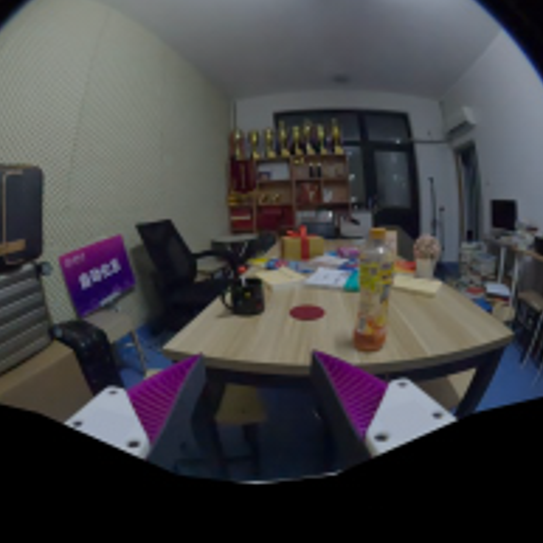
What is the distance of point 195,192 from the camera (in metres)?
2.70

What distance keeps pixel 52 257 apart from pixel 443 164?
5.12 meters

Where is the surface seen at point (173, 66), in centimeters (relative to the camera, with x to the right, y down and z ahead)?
(-103.5, -223.4, 178.7)

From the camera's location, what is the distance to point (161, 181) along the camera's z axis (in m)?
2.06

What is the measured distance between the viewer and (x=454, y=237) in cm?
344.6

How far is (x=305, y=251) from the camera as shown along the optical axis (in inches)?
46.97

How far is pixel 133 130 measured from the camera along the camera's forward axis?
1.55m

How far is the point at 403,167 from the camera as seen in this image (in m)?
3.38

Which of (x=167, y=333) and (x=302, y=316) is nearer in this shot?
(x=302, y=316)

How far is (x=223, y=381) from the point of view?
1.468 feet

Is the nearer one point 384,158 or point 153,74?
point 153,74

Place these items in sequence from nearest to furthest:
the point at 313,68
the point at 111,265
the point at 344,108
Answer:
1. the point at 111,265
2. the point at 313,68
3. the point at 344,108

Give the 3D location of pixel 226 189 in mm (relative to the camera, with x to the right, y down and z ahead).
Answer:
(-677, -1243, 3571)

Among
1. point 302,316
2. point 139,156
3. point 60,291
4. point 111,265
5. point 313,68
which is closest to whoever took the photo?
point 302,316

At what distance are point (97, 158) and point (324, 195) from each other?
3.06 m

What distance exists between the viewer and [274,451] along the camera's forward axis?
0.82 meters

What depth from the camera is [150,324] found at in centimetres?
196.7

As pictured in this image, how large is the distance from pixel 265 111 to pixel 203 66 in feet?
4.83

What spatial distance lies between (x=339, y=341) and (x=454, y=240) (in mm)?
4391

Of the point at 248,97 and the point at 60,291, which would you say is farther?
the point at 248,97

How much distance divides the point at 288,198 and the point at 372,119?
2.05 metres

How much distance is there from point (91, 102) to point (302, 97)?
3403 mm

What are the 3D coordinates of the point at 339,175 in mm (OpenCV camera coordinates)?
(1032, -1421, 3410)
